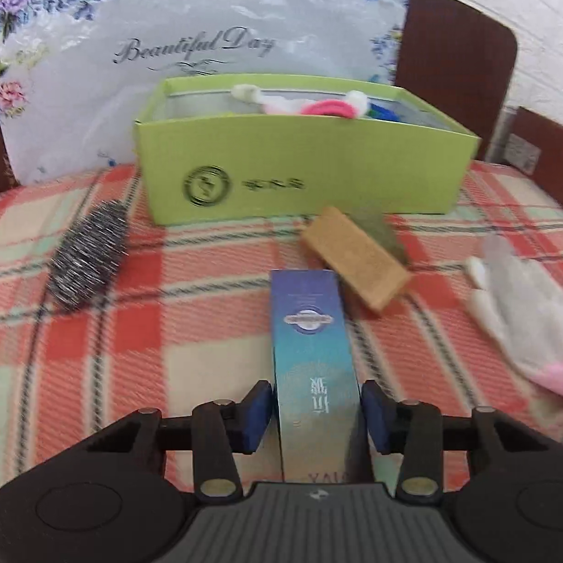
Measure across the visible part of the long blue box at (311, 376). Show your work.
Real span: about 3.4 cm
Edges: (274, 381), (355, 371)
Span in pixels = sqrt((355 - 274)^2 + (381 - 371)^2) = 82 px
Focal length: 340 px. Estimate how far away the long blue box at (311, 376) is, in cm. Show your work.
Depth = focal length * real span / span in pixels = 340 * 3.4 / 82 = 14.1 cm
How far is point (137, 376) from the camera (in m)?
0.163
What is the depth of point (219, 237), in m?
0.244
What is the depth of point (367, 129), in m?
0.226
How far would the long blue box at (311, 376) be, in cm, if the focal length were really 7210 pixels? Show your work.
Depth = focal length * real span / span in pixels = 7210 * 3.4 / 82 = 299.0 cm
